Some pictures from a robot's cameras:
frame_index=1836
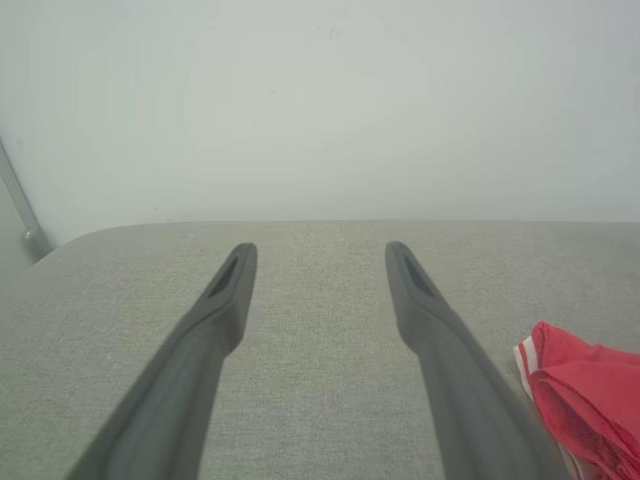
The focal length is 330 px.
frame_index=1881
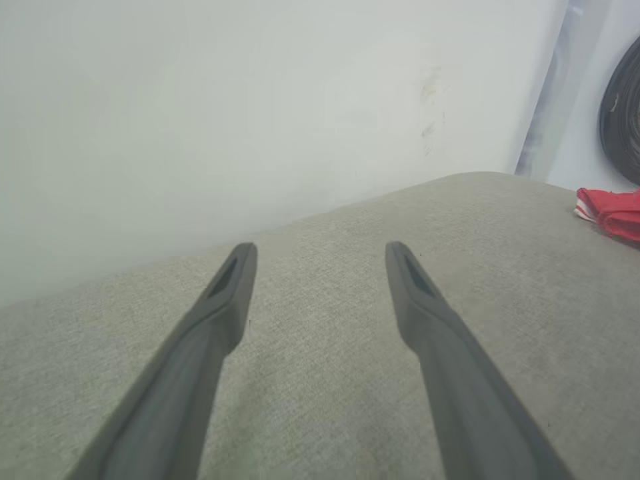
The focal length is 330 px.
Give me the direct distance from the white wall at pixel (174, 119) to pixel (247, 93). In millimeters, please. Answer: 103
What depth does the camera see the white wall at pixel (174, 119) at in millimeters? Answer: 402
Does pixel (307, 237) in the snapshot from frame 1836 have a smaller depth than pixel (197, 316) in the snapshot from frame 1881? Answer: No
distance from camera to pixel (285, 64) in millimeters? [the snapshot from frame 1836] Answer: 559
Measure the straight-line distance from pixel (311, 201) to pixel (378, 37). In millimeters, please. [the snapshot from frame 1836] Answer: 326
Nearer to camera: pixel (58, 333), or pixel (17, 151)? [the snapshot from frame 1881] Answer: pixel (58, 333)
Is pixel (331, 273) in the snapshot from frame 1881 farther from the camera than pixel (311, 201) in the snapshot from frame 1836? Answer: No
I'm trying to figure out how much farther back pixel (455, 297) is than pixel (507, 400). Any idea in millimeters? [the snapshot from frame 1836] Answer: 261
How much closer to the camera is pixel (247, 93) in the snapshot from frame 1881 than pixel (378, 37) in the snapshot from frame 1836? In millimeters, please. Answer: 92
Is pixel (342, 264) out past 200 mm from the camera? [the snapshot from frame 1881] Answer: Yes
